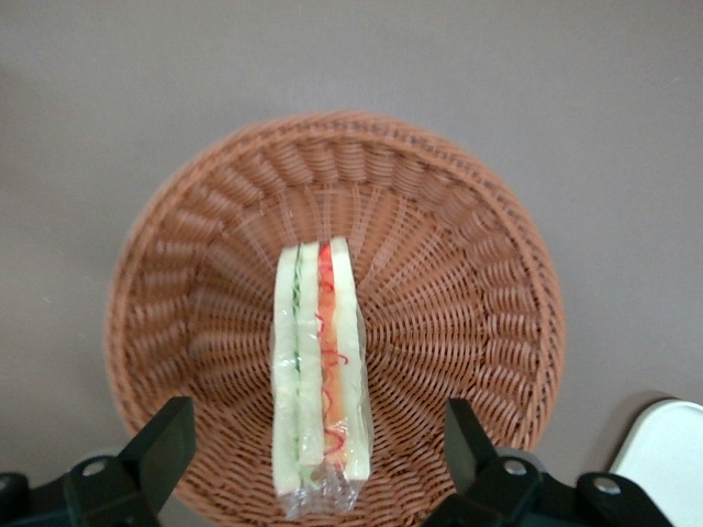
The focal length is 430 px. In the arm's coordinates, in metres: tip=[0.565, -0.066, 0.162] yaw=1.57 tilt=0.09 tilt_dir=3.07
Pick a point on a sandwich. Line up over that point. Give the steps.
Sandwich: at (321, 379)
Spot straight below the gripper: (330, 355)
Gap right in the picture ≈ -0.005 m
Gap up in the picture ≈ -0.011 m
Picture right, in the arm's axes = (cos(yaw), sin(yaw)) = (cos(1.57), sin(1.57)) = (0.001, 1.000)
Picture up, in the arm's axes = (-sin(yaw), cos(yaw)) = (-1.000, 0.001)
Move = gap right * picture right + gap up * picture up = -0.005 * (0.001, 1.000) + (-0.011) * (-1.000, 0.001) = (0.011, -0.005) m
Target = tip + move = (0.565, -0.066) + (0.011, -0.005) = (0.576, -0.071) m
Distance to move = sqrt(0.011^2 + (-0.005)^2) = 0.012 m
Lined up to begin with (within 0.02 m)? 0.012 < 0.02, so yes
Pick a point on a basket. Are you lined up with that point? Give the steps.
Basket: at (461, 220)
Spot straight below the gripper: (330, 355)
Gap right in the picture ≈ 0.087 m
Gap up in the picture ≈ 0.075 m
Picture right, in the arm's axes = (cos(yaw), sin(yaw)) = (cos(1.57), sin(1.57)) = (0.001, 1.000)
Picture up, in the arm's axes = (-sin(yaw), cos(yaw)) = (-1.000, 0.001)
Move = gap right * picture right + gap up * picture up = 0.087 * (0.001, 1.000) + 0.075 * (-1.000, 0.001) = (-0.075, 0.087) m
Target = tip + move = (0.565, -0.066) + (-0.075, 0.087) = (0.490, 0.021) m
Distance to move = sqrt((-0.075)^2 + 0.087^2) = 0.115 m
Lined up (within 0.02 m)? 0.115 >= 0.02, so no
